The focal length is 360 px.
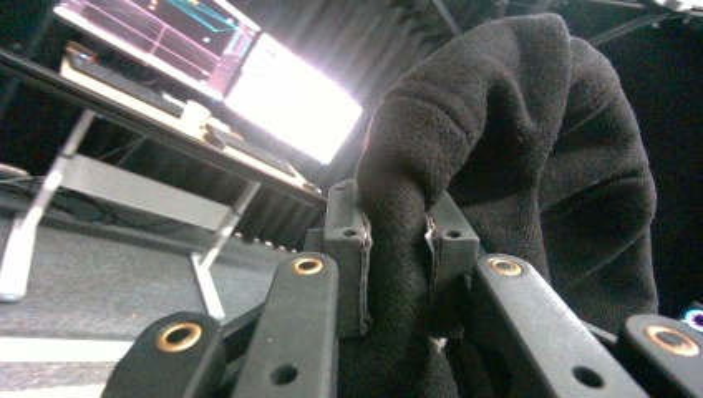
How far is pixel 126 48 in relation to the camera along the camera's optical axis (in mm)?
1282

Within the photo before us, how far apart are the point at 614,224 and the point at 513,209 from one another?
8.1 centimetres

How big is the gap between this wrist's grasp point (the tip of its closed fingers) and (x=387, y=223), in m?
0.028

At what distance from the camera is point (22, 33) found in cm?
125.5

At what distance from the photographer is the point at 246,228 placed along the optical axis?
7.953ft

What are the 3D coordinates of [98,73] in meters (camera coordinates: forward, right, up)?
(1.112, -0.788, 0.392)

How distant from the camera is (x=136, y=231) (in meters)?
1.824

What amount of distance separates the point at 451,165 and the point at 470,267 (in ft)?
0.087

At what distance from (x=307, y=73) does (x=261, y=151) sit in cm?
42.1

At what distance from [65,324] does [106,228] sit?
25.48 inches

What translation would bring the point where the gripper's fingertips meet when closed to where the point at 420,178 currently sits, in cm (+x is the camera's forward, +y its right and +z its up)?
(-2.5, 0.7, 1.3)

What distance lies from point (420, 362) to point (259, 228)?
249.5cm

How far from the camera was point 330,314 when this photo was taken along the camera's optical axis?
61 millimetres

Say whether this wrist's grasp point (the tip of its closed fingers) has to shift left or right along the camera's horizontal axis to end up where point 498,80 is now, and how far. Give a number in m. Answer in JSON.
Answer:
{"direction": "right", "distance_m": 0.032}

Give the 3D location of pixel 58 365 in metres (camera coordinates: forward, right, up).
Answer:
(1.043, -0.854, -0.485)

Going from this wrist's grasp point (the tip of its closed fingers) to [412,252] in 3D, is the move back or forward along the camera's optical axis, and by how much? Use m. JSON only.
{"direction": "back", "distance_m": 0.030}

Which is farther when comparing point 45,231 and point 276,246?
point 276,246

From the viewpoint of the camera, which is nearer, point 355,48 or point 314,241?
point 314,241

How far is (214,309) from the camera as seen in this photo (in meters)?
1.623

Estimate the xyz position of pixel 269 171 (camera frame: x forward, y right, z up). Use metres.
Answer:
(1.272, -0.290, 0.098)

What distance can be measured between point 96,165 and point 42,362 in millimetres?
718

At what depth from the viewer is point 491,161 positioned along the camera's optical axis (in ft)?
0.428

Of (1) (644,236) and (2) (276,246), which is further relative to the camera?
(2) (276,246)

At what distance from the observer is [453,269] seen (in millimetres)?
80

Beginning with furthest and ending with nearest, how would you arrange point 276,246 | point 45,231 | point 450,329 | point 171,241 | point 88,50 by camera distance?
point 276,246 > point 171,241 > point 45,231 > point 88,50 > point 450,329

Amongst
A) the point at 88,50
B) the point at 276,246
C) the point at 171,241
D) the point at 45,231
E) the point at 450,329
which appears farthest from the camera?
the point at 276,246

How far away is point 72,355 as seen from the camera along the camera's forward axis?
1.089 m
